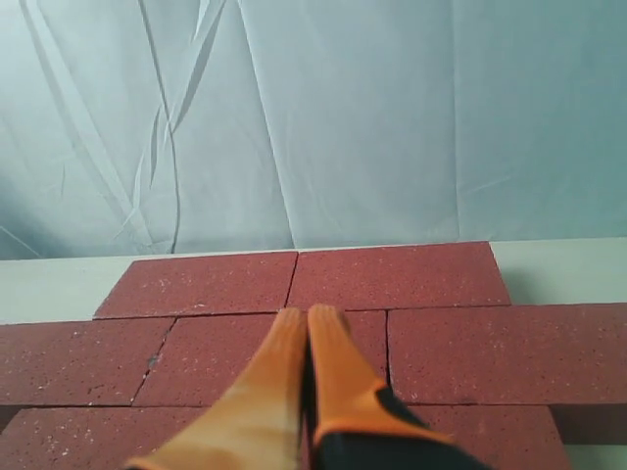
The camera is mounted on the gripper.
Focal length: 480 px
How far into the scene is the surface at column 429, row 152, counting from the camera, in metres? No need to be exact. Answer in JSON.
Answer:
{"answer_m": 0.63}
Estimate the distance that separates the bricks at column 392, row 280 and the surface at column 62, row 275. Report lengths in metres. No need to be exact. Answer in JSON.
Answer:
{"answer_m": 0.55}
Depth estimate for the bricks at column 392, row 280, please. Report lengths in metres. No need to be exact. Answer in JSON.
Answer:
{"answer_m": 0.56}
What is the distance between the camera and the surface at column 62, row 275, in metres? No need to be exact. Answer in JSON.
Answer:
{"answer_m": 0.79}
distance from camera to the surface at column 625, row 377, in metres? No need to be exact. Answer in JSON.
Answer:
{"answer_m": 0.40}
I need the actual distance from the surface at column 447, row 364 to the surface at column 429, row 152, not the on-screen one. Report lengths in metres. No need to be exact. Answer in JSON.
Answer:
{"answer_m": 0.29}
Quick one: depth of the surface at column 447, row 364, in metres? No need to be exact. Answer in JSON.
Answer:
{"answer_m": 0.44}
